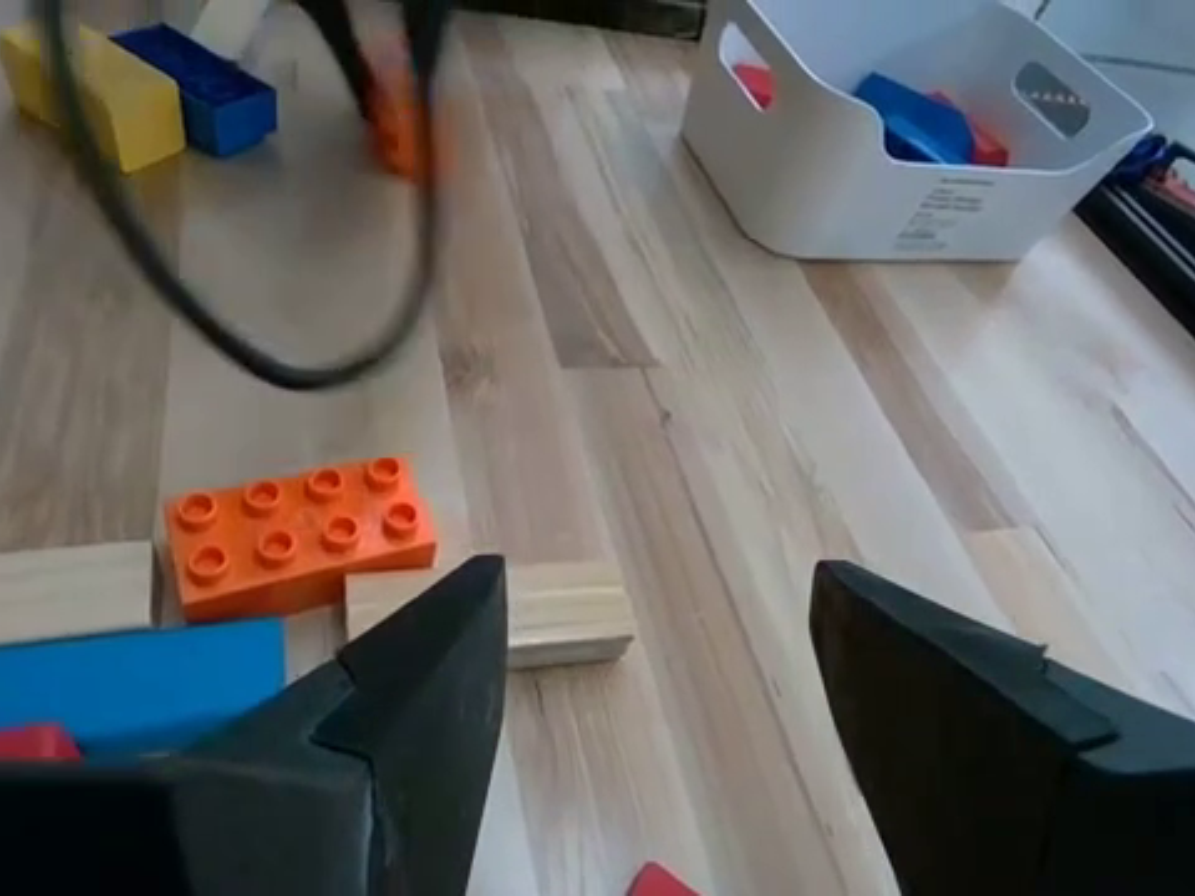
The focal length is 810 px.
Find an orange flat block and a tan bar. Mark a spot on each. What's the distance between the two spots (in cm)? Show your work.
Orange flat block: pixel (299, 528), depth ~ 20.9 cm
Tan bar: pixel (568, 608), depth ~ 21.9 cm
Offset in the image plane ~ 7.3 cm
Depth offset = 21.9 - 20.9 = 1.0 cm
Straight-line distance = sqrt(offset in the image plane**2 + depth offset**2) = sqrt(7.3**2 + 1.0**2) = 7.4 cm
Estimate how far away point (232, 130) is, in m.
0.323
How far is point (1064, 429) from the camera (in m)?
0.350
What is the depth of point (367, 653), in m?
0.077
